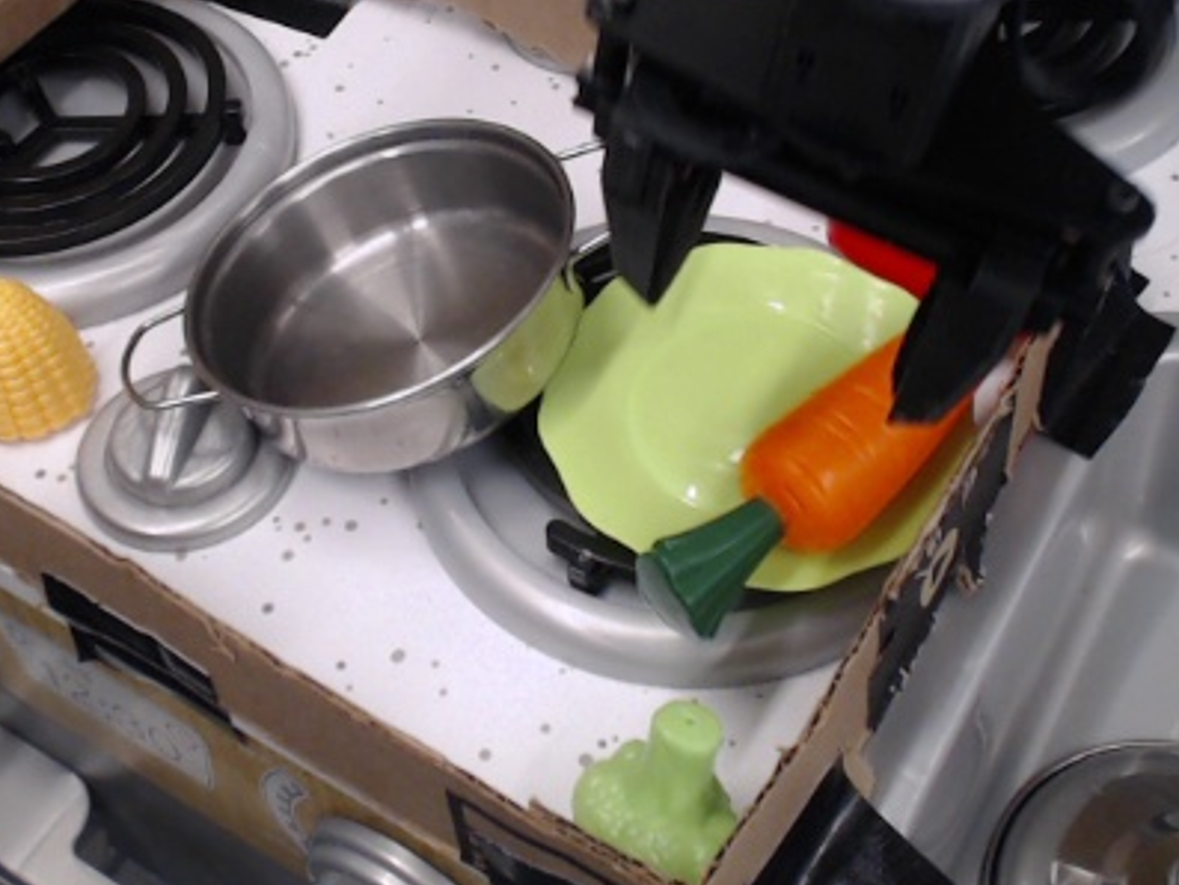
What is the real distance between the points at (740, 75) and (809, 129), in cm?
1.5
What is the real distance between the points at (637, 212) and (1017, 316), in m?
0.072
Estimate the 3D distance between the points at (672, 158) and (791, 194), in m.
0.022
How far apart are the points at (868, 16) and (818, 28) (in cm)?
1.0
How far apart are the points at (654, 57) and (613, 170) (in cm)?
2.3
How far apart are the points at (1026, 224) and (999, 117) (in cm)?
1.9
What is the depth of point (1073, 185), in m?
0.297
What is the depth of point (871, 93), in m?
0.288
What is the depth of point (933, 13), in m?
0.262
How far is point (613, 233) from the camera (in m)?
0.346
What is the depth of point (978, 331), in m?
0.312
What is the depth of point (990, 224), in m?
0.314
